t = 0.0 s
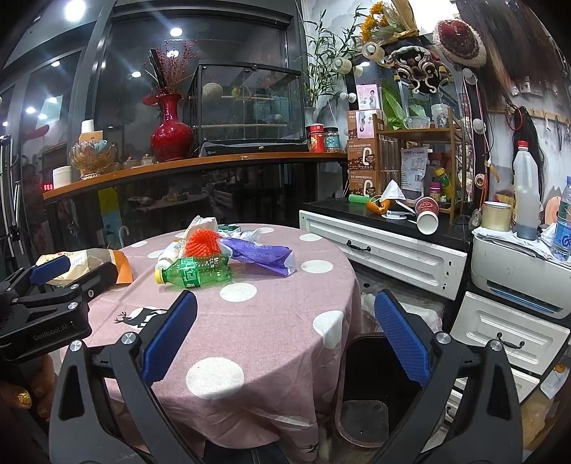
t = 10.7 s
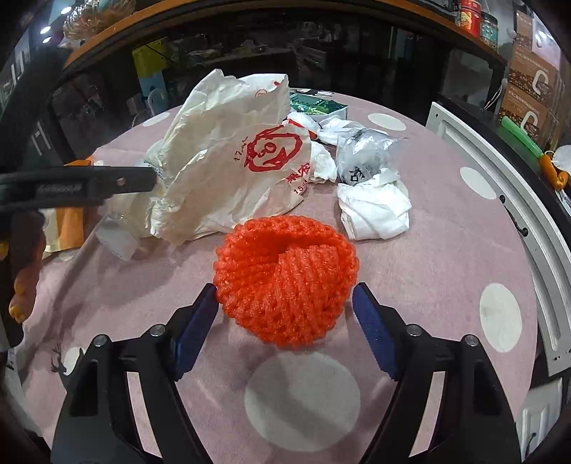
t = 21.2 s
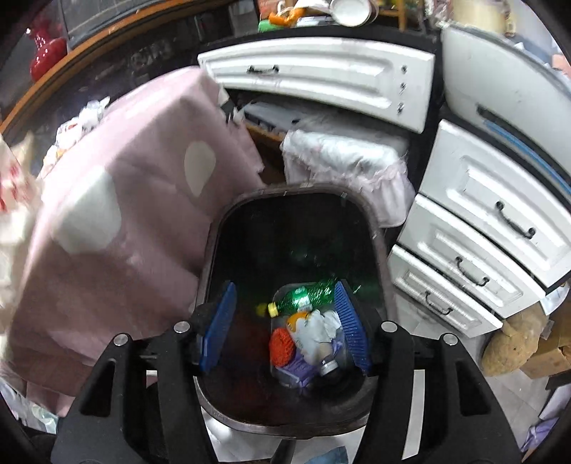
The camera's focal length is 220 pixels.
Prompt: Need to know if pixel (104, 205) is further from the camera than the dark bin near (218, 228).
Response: no

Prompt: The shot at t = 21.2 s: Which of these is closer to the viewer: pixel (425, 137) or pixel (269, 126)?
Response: pixel (425, 137)

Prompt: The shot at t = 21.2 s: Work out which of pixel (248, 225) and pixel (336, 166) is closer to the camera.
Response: pixel (248, 225)

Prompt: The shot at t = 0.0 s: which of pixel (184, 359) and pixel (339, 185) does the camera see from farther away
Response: pixel (339, 185)

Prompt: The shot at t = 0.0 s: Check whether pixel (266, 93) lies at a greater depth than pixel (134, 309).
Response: yes

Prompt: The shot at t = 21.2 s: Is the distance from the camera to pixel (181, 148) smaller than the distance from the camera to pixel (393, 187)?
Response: yes

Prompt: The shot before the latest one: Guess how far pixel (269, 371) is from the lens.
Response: 11.4 centimetres

